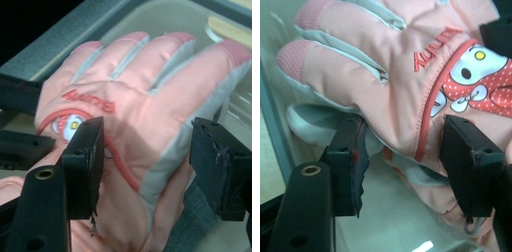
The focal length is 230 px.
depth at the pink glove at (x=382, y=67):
0.097 metres
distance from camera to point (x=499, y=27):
0.091 metres
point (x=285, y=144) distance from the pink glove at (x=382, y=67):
0.053 metres
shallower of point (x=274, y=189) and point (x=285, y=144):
point (x=285, y=144)
